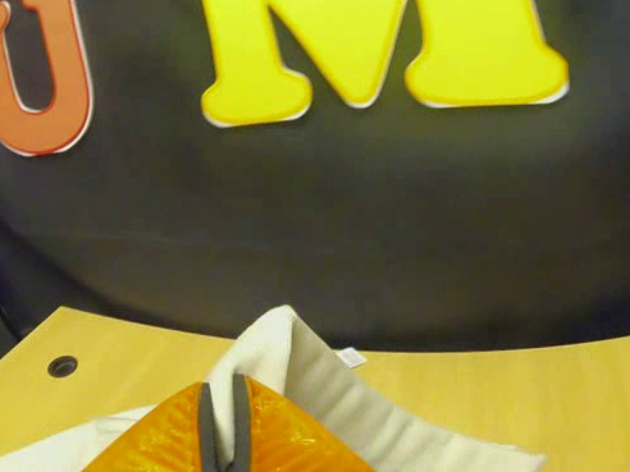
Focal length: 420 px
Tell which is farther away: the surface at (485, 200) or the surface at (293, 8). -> the surface at (485, 200)
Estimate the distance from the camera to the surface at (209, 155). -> approx. 439 millimetres
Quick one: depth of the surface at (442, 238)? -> approx. 431 millimetres
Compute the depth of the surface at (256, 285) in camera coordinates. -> approx. 530 millimetres
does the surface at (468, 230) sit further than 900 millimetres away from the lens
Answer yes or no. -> no
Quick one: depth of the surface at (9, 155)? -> approx. 511 millimetres
